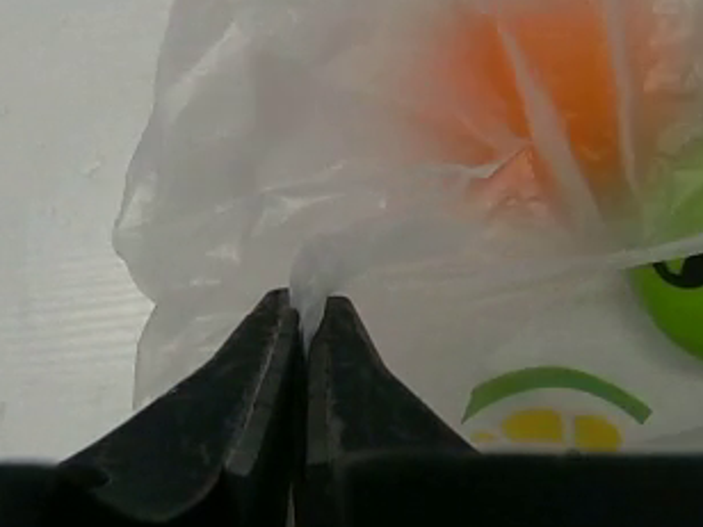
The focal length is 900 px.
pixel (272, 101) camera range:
11.8 inches
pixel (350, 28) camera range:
11.4 inches
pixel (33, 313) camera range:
12.9 inches
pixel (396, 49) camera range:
11.2 inches
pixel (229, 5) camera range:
12.2 inches
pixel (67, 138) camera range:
13.1 inches
